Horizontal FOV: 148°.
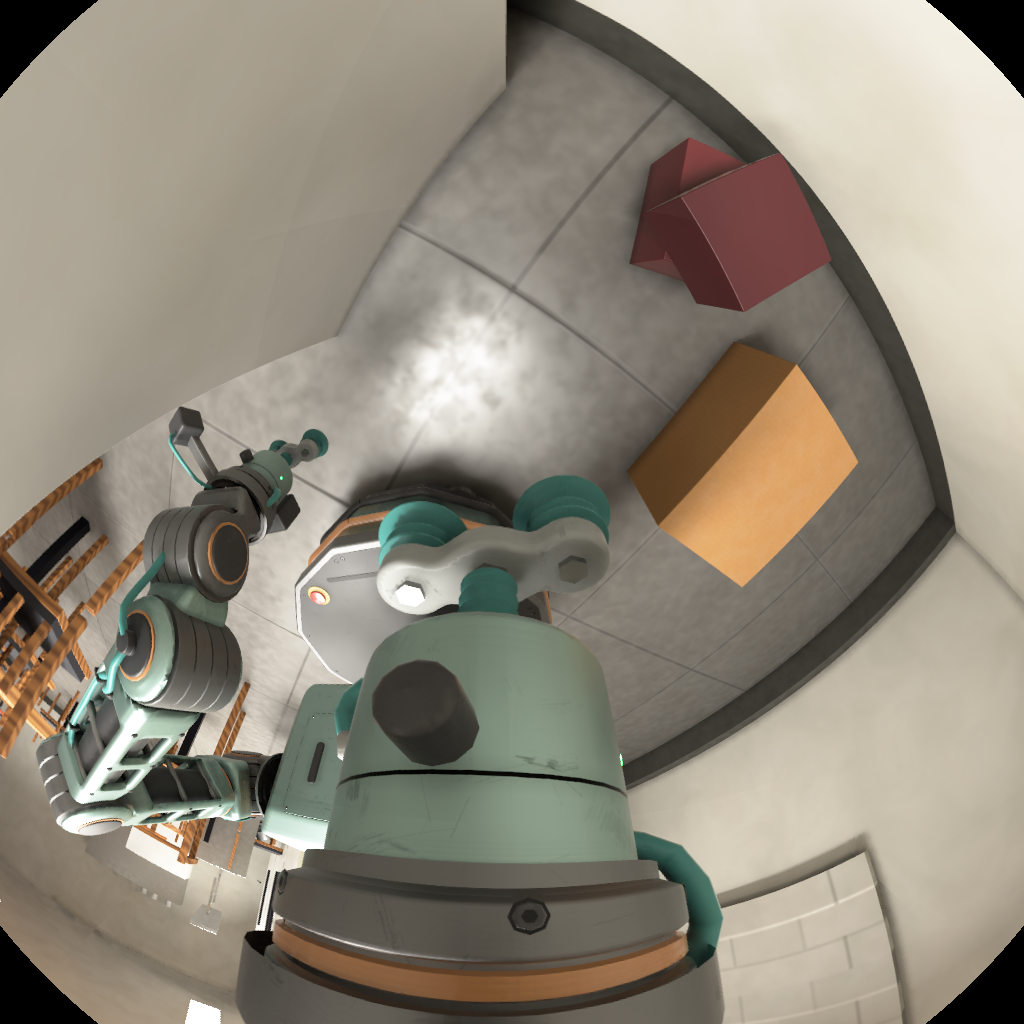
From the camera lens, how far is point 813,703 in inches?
45.51

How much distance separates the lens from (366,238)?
0.493 m

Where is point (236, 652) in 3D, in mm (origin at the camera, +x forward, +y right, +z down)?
(220, -194, 99)

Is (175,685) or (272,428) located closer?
(175,685)

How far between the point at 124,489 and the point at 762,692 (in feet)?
8.254

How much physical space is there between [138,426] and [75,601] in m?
2.324

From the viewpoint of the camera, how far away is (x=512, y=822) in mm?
37

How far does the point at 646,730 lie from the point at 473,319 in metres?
1.726

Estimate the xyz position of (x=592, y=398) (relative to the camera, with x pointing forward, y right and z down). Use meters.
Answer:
(0.767, 0.162, -0.229)

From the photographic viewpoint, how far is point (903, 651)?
2.955 ft

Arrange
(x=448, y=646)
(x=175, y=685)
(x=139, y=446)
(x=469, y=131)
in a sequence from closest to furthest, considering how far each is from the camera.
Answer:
(x=448, y=646) < (x=175, y=685) < (x=469, y=131) < (x=139, y=446)

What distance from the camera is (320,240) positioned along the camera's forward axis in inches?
14.63

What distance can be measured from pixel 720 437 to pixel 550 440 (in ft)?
1.134

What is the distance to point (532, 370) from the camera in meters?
0.737

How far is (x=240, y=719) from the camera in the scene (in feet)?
4.828

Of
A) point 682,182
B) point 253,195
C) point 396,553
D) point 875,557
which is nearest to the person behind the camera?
point 396,553

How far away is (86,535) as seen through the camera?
0.937 meters

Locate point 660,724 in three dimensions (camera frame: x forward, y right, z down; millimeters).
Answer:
(1507, 660, 945)

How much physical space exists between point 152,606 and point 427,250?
2.284ft

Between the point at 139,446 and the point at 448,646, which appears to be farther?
the point at 139,446

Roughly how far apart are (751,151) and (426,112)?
1.976 ft

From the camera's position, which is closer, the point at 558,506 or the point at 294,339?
the point at 558,506

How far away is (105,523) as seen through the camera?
90.8 centimetres
